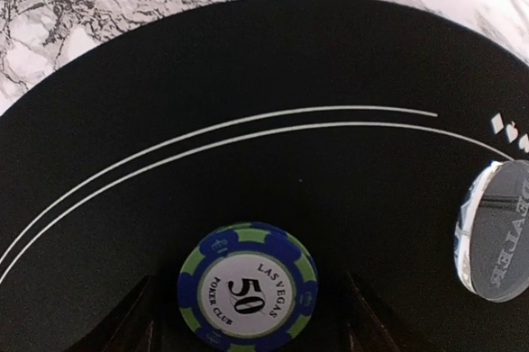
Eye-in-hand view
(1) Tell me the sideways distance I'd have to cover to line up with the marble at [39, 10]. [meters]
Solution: Left 0.094m
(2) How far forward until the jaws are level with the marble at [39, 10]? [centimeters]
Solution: 6.3cm
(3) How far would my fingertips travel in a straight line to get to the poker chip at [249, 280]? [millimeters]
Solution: 18mm
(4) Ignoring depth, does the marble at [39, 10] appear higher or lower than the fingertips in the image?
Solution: Higher
